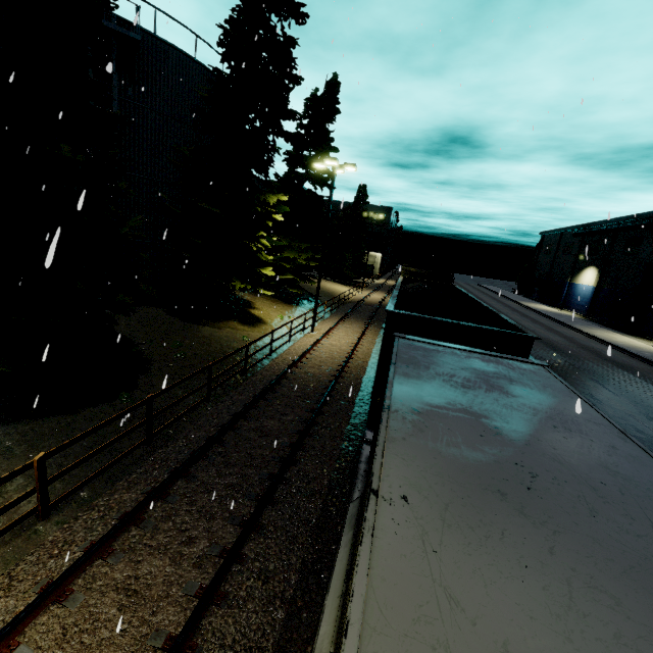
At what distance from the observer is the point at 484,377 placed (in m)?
4.39

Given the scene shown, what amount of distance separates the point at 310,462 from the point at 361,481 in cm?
285

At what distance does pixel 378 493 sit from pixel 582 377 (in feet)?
80.4

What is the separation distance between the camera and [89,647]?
4277 mm

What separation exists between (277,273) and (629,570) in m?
24.9

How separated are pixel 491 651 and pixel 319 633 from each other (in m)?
3.11

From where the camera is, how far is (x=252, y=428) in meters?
9.60

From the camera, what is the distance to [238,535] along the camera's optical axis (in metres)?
6.15

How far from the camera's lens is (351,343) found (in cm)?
1952

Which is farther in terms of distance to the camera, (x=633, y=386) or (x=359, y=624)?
(x=633, y=386)

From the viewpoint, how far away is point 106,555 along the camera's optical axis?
211 inches

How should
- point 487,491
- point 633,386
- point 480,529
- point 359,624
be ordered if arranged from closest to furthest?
point 359,624 < point 480,529 < point 487,491 < point 633,386

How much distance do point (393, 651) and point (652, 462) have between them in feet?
9.97

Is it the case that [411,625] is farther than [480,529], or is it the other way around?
[480,529]

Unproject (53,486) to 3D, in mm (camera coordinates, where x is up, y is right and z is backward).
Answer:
(-3185, -5443, -6512)

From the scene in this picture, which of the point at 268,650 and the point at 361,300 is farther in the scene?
the point at 361,300

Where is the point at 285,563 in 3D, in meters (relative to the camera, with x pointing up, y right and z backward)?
(-4.22, -0.73, -5.80)

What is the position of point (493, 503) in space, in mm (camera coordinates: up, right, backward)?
(-1113, 1049, -2053)

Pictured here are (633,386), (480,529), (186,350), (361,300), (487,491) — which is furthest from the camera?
(361,300)

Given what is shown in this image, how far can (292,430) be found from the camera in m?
9.78

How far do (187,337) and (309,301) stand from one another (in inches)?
590

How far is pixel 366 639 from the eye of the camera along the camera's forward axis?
124 centimetres

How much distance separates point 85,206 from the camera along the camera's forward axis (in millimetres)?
8047
